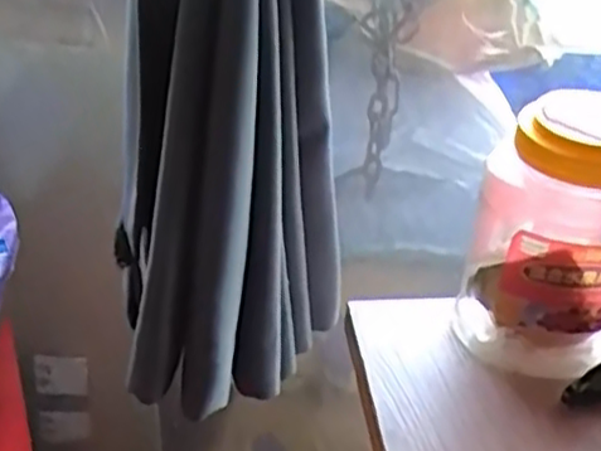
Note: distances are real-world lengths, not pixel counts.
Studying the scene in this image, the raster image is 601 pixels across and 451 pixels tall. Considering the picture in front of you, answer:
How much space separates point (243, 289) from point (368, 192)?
1.699 ft

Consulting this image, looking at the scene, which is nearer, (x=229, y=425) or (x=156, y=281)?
(x=156, y=281)

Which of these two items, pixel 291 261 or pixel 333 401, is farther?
pixel 333 401

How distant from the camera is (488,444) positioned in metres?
0.499

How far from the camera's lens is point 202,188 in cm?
57.3

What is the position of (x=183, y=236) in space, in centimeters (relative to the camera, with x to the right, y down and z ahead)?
(-8.1, 0.7, 58.1)

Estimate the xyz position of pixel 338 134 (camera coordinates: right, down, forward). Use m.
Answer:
(0.047, -0.113, 1.033)

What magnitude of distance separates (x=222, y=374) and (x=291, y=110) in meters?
0.201

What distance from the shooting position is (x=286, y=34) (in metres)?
0.568

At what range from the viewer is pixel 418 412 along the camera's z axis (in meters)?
0.513

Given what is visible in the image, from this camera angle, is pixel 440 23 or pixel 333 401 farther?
pixel 333 401

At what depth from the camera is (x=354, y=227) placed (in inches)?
46.62

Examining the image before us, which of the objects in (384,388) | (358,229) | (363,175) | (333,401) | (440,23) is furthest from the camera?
(333,401)

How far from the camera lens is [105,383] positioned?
1159 mm

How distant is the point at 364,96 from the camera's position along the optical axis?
1.007m

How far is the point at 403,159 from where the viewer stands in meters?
1.109

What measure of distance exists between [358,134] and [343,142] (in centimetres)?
2.2

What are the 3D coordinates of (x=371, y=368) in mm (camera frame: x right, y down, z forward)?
(46, 93, 544)

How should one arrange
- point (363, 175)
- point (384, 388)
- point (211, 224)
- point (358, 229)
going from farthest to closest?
point (358, 229) > point (363, 175) > point (211, 224) > point (384, 388)

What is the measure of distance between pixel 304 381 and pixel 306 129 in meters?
0.740

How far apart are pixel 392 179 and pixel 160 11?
0.593 m

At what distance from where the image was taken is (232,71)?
0.539 metres

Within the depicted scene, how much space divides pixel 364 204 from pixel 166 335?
580mm
